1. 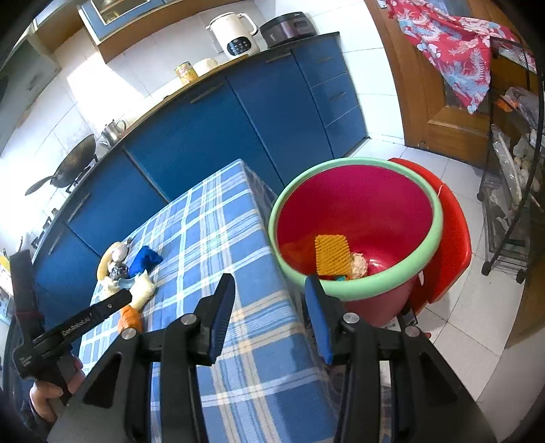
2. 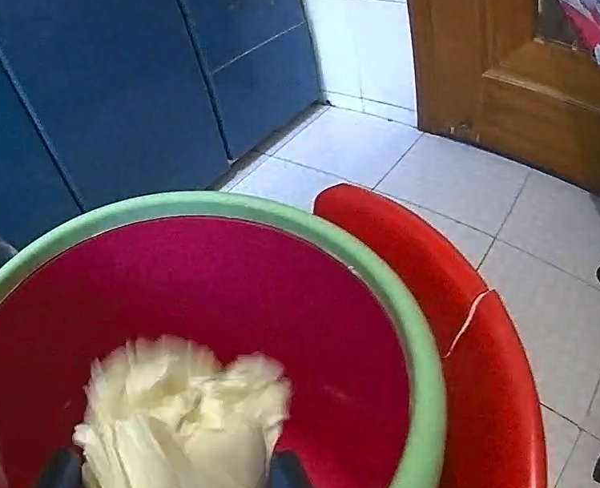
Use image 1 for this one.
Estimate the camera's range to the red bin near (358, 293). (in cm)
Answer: The depth at the red bin near (358, 293) is 17.7 cm.
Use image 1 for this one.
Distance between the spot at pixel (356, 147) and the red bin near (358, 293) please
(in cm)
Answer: A string stretched from the spot at pixel (356, 147) to the red bin near (358, 293) would measure 132.6 cm.
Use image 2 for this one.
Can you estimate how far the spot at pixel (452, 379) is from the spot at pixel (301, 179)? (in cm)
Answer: Taking depth into account, the spot at pixel (301, 179) and the spot at pixel (452, 379) are 93.6 cm apart.
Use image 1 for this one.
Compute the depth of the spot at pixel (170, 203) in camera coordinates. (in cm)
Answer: The spot at pixel (170, 203) lies at roughly 51.3 cm from the camera.
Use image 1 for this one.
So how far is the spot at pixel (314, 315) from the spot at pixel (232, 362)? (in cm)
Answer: distance from the spot at pixel (314, 315) to the spot at pixel (232, 362) is roughly 13.2 cm
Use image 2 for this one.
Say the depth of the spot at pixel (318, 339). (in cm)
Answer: Relative to the camera, the spot at pixel (318, 339) sits at a depth of 27.3 cm.
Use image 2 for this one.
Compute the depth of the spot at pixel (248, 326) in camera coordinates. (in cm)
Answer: The spot at pixel (248, 326) has a depth from the camera of 30.0 cm.
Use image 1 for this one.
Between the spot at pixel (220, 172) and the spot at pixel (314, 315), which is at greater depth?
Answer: Of the spot at pixel (220, 172) and the spot at pixel (314, 315), the one farther from the camera is the spot at pixel (220, 172).
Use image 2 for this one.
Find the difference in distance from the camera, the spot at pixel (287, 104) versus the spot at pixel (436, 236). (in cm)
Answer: Taking the spot at pixel (436, 236) as the reference, the spot at pixel (287, 104) is farther away by 98.8 cm.
